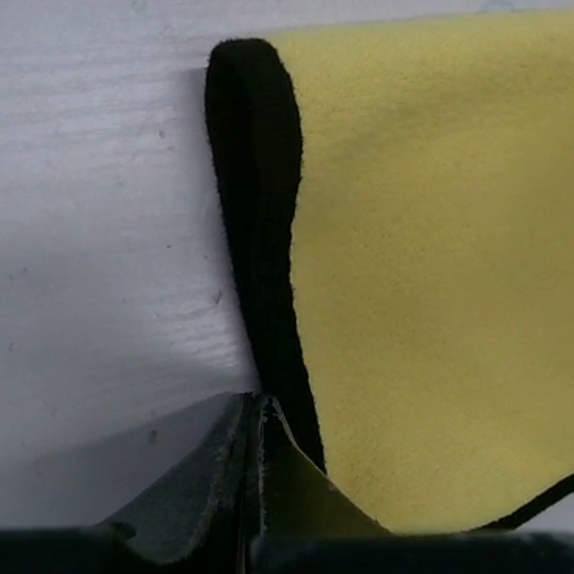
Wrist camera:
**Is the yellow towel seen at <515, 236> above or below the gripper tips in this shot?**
Above

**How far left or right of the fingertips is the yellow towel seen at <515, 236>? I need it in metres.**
Right: 0.07 metres

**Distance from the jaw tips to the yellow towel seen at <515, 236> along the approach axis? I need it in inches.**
2 inches

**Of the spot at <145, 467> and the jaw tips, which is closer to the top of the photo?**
The jaw tips

